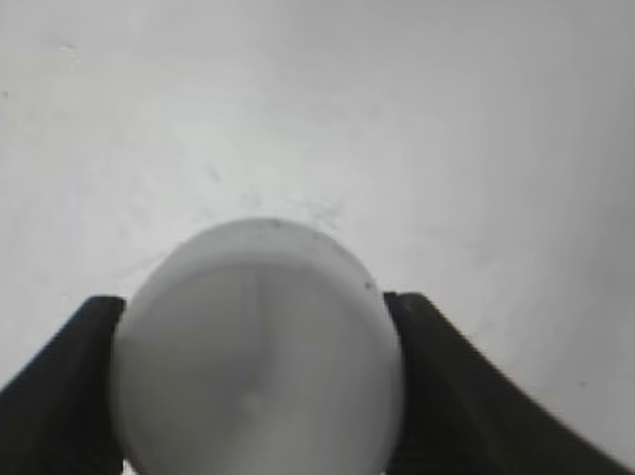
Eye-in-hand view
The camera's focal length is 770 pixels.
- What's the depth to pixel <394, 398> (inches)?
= 4
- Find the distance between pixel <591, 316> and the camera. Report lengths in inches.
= 9
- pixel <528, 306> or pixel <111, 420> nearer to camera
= pixel <111, 420>
